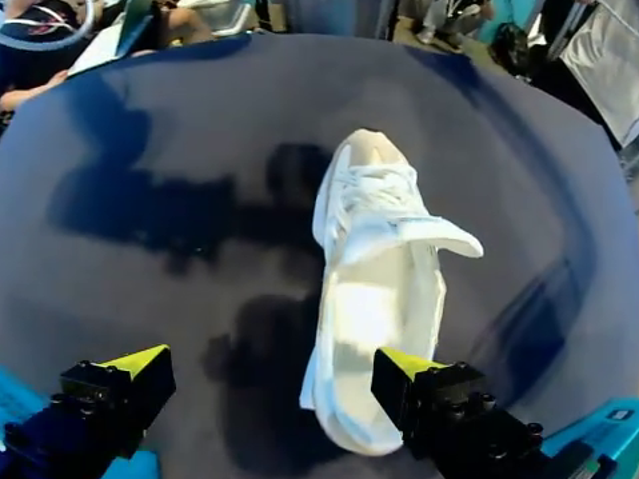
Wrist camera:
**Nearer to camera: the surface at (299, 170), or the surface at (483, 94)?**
surface at (299, 170)

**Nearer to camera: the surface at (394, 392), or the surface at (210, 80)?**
surface at (394, 392)

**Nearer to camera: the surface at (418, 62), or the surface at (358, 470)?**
surface at (358, 470)

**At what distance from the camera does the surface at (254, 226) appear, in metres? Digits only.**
0.292

